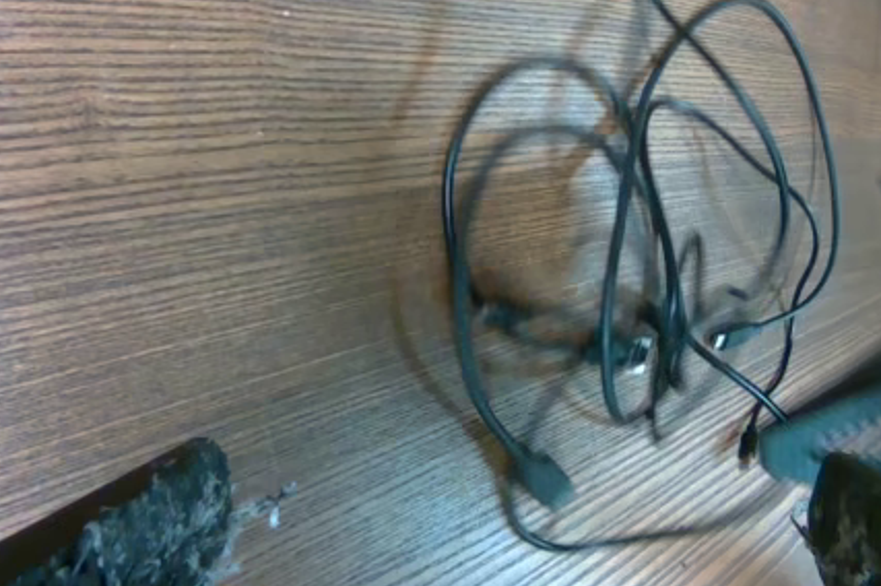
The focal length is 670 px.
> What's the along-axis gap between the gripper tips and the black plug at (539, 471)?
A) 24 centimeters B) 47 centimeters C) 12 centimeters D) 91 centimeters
C) 12 centimeters
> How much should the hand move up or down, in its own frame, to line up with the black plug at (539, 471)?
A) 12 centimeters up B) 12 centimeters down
B) 12 centimeters down
